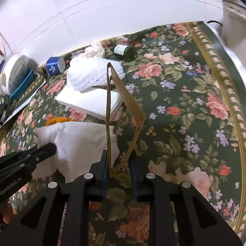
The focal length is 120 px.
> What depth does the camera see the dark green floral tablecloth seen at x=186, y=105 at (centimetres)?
16.6 centimetres
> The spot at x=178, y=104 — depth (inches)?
6.7 inches
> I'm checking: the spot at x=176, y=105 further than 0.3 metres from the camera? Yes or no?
no
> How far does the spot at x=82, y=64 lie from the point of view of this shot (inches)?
7.4 inches
